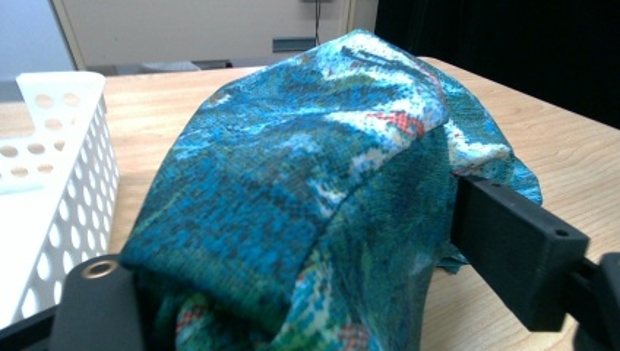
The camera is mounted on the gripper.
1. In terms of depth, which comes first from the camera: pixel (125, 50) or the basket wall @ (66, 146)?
the basket wall @ (66, 146)
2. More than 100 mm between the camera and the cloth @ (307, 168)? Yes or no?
no
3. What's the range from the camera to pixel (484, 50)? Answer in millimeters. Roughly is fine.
approx. 1207 mm
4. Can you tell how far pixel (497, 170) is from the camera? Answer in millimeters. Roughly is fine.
approx. 119 mm
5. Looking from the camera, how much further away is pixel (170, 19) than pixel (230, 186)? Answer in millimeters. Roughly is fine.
approx. 1159 mm
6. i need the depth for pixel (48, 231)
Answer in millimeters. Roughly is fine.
approx. 93 mm
